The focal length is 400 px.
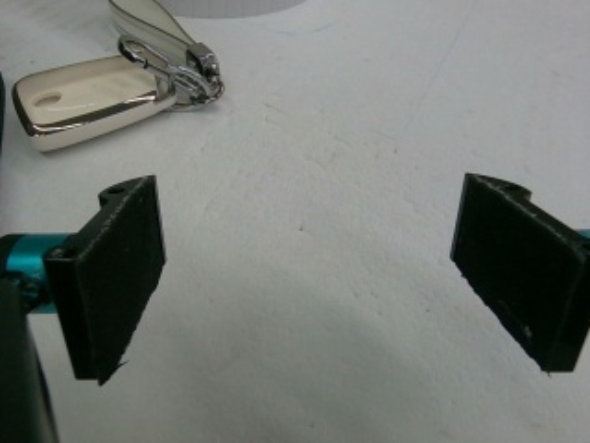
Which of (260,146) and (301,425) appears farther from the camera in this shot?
(260,146)

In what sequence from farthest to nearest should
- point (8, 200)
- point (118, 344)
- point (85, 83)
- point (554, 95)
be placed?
point (554, 95), point (85, 83), point (8, 200), point (118, 344)

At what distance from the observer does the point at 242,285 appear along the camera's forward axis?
137mm

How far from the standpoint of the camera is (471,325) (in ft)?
0.449

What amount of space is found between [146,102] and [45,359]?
10.9 centimetres

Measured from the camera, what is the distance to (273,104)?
0.199 m

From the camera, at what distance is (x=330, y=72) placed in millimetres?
220

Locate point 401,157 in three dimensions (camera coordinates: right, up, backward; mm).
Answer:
(48, 29, -184)

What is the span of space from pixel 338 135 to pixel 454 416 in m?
0.123

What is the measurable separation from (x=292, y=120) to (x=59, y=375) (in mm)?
140

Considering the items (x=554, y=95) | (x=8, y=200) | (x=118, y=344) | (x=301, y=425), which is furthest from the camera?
(x=554, y=95)

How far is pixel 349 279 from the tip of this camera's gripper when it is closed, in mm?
37

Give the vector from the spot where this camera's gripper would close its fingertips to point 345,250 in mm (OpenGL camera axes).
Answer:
(15, -4, -38)

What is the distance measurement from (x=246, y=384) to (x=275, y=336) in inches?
0.68

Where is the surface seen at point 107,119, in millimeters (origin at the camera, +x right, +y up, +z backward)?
(-78, 43, -163)

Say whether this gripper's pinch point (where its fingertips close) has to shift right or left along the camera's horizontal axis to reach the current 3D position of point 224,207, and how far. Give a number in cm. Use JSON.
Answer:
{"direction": "left", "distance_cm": 3.1}

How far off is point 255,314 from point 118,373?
0.145 ft

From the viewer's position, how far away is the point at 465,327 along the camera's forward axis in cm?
13.6

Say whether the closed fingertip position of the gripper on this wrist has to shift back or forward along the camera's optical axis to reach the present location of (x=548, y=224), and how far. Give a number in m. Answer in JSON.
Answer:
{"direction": "back", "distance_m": 0.034}

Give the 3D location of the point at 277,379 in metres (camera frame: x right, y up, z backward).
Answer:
(-0.005, -0.047, -0.119)

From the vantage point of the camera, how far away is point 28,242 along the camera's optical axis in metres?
0.076

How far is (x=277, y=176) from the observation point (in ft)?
0.555

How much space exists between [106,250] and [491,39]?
0.277 m

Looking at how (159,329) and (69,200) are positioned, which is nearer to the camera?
(159,329)

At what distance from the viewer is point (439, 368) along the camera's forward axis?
0.127 metres

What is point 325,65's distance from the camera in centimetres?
22.4

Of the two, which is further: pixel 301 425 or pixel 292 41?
pixel 292 41
